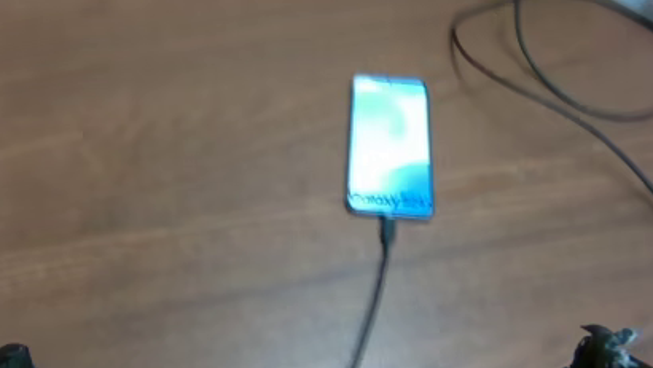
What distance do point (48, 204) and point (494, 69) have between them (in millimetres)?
462

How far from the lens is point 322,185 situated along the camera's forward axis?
0.466 metres

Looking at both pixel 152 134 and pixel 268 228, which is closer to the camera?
pixel 268 228

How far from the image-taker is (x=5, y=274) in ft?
1.295

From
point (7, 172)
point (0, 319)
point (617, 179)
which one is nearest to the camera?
point (0, 319)

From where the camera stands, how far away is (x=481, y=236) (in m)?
0.451

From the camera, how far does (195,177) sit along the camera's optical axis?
0.460 metres

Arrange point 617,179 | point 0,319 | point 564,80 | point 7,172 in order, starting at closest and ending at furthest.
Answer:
point 0,319, point 7,172, point 617,179, point 564,80

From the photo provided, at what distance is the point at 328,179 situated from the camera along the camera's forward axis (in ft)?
1.544

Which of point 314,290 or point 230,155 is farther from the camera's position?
point 230,155

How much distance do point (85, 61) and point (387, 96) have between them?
0.319 meters

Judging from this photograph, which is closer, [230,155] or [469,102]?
[230,155]

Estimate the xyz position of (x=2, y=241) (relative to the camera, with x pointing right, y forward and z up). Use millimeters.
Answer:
(-270, 410, -48)

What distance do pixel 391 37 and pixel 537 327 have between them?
1.104ft

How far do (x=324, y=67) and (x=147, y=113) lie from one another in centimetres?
18.8

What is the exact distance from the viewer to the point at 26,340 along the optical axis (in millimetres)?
368

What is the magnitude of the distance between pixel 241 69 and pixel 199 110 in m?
0.069

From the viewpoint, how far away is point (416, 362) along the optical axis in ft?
1.269

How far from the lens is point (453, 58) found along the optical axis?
571mm

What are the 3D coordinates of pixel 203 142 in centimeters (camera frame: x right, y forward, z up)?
(-11.7, 48.3, 3.9)

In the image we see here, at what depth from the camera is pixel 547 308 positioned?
1.376 ft

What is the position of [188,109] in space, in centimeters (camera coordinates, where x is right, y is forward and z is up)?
(-13.7, 50.5, 7.4)

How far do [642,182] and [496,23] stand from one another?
23.6 cm
